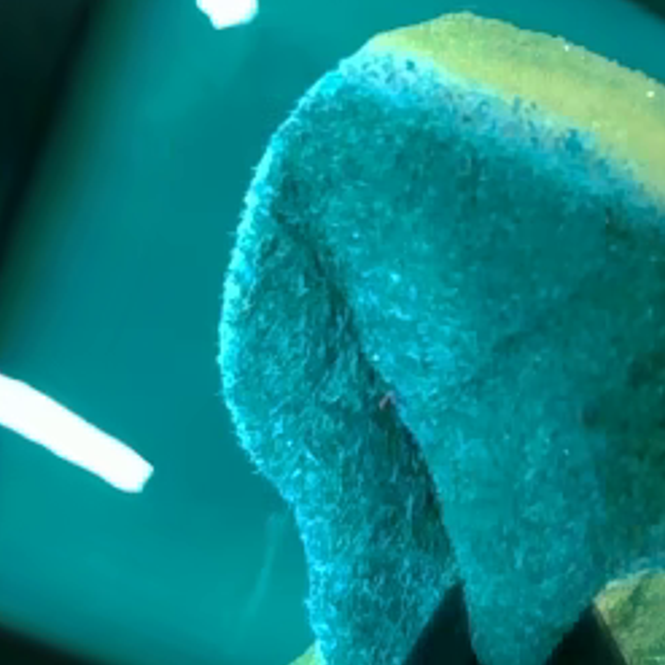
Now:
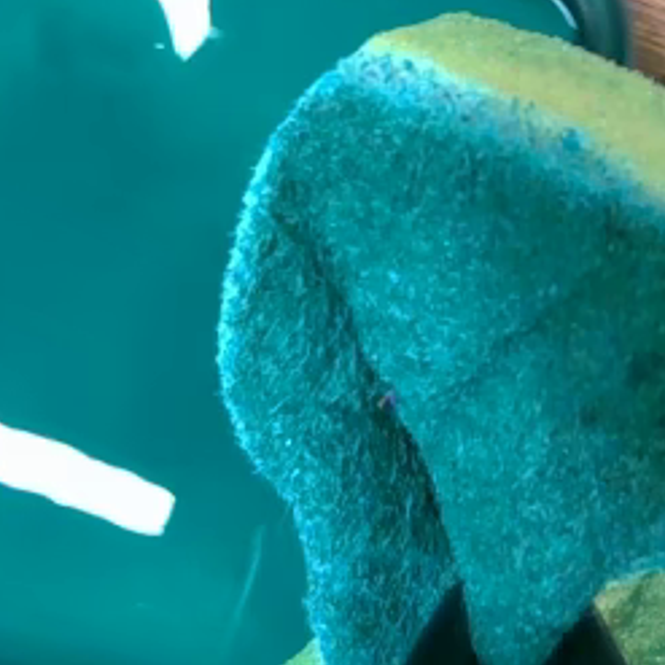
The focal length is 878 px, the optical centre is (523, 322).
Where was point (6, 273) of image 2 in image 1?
[174, 282]
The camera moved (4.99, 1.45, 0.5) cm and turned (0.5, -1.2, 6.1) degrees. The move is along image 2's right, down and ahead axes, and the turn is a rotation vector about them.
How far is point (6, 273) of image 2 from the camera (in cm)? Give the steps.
In image 1: (174, 282)
Lens distortion: small
Without the rotation = (174, 282) rotated by (-0.5, 1.2, -6.1) degrees = (193, 326)
Shift in x = 193 - 6 = 187 px
Pixels from centre = 193 - 523 = -330 px
Depth = (focal length × move right - pixels from centre × move ahead) / shift = (878 × 4.99 - (-330) × 0.5) / 187 = (4381.22 - (-165)) / 187 = 4546.22 / 187 = 24.3 cm
